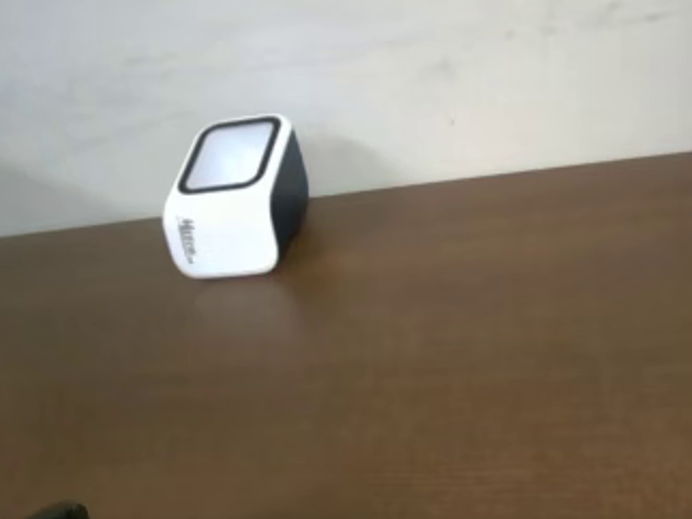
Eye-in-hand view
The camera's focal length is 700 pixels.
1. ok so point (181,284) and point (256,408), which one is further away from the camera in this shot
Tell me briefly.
Looks like point (181,284).
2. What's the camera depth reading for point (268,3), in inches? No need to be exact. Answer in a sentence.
The camera is 23 inches from point (268,3).
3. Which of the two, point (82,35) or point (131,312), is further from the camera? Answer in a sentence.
Point (82,35), it's more distant.
